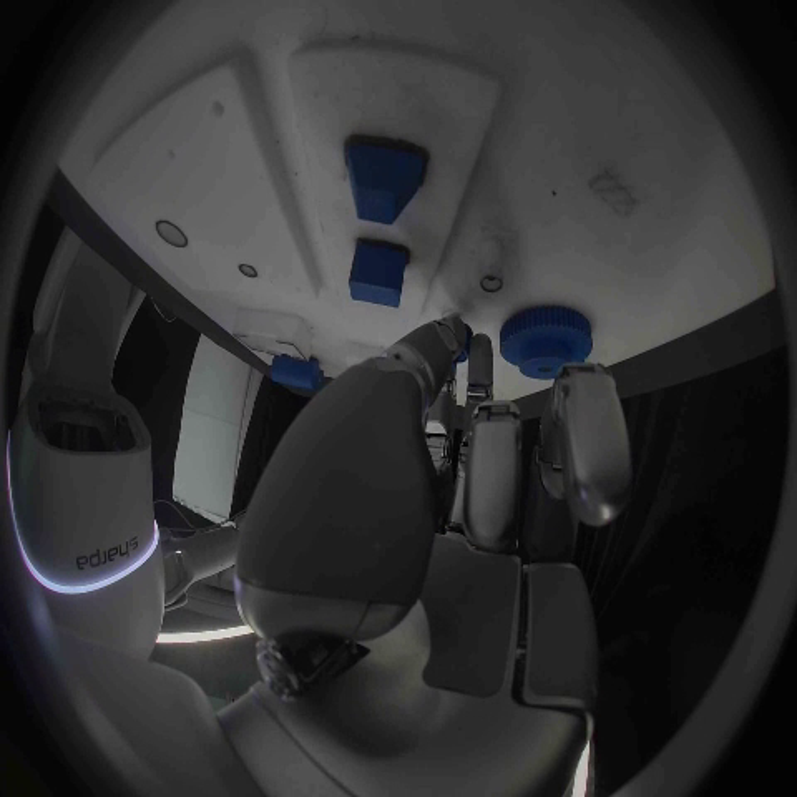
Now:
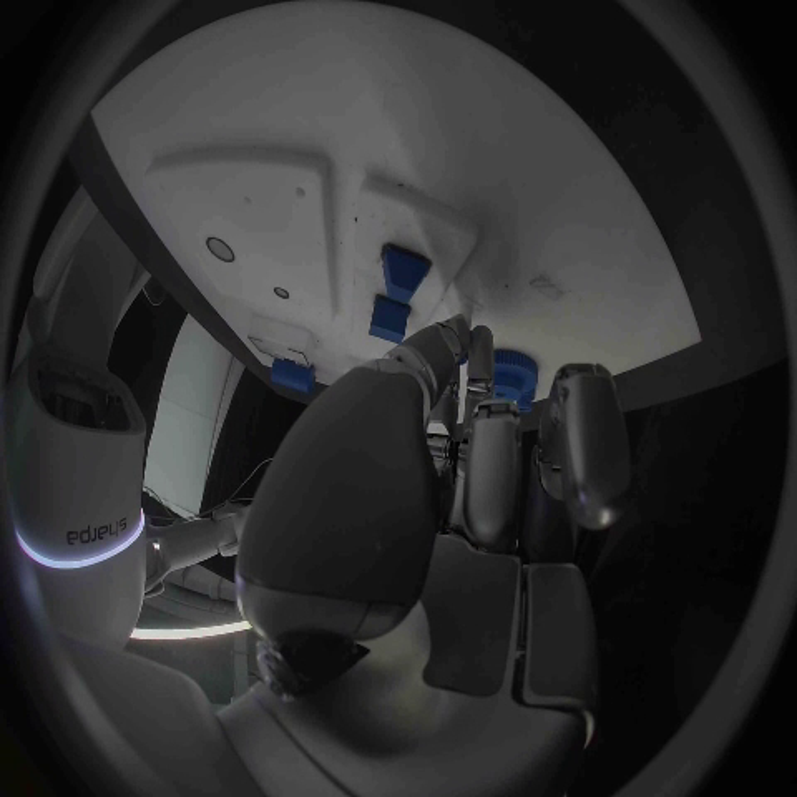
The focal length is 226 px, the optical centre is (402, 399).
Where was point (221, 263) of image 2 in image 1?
[178, 250]
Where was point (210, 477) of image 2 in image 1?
[236, 481]
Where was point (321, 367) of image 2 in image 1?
[323, 359]
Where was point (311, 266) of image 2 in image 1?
[266, 220]
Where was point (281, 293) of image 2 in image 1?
[248, 270]
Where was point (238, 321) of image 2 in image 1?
[226, 319]
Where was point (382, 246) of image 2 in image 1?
[344, 145]
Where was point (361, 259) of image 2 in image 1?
[321, 185]
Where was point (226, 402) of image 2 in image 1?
[248, 406]
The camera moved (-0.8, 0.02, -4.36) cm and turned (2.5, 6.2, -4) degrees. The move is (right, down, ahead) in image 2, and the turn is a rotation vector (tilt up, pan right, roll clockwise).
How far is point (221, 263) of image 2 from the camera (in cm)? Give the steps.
Same point in image 1: (178, 250)
Lens distortion: too large to triangulate
Depth ≈ 11.2 cm
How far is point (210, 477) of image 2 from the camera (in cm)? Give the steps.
Same point in image 1: (236, 481)
Lens distortion: too large to triangulate
Depth ≈ 128.7 cm
